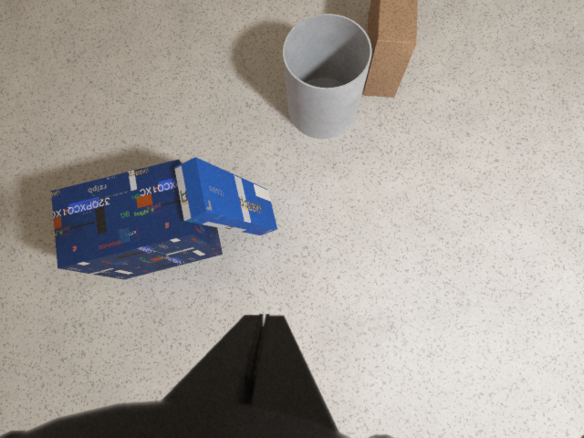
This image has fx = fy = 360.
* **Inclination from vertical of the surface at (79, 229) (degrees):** 90°
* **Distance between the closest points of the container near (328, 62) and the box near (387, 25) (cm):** 0.9 cm
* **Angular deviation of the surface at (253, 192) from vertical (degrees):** 22°
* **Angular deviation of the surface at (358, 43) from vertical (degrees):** 0°
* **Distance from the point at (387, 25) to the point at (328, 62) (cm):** 7.5 cm
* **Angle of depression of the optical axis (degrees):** 76°
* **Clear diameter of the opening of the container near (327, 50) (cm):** 7.4 cm
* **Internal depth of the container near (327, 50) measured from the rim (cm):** 8.9 cm
